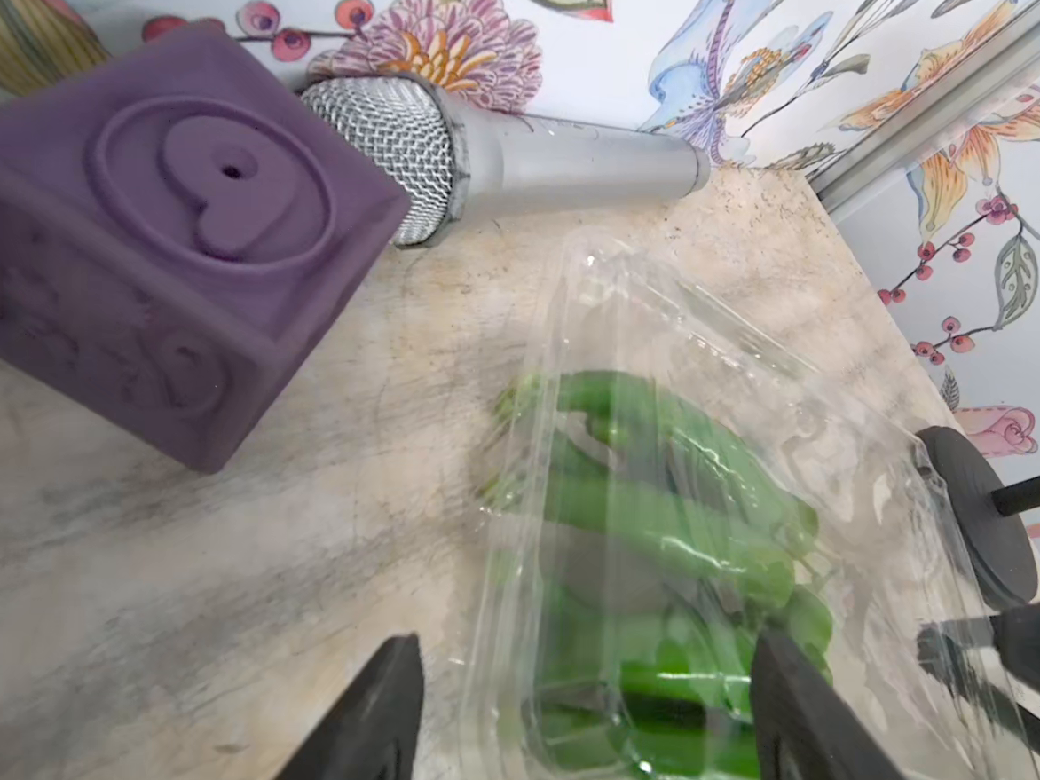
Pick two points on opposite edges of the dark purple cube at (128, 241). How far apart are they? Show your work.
Real size: about 7.4 cm
Opposite edges: (29, 373), (260, 67)
Apparent size = sqrt((260 - 29)^2 + (373 - 67)^2) = 383 px
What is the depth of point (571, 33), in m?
0.21
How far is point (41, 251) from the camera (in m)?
0.10
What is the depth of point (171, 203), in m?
0.10
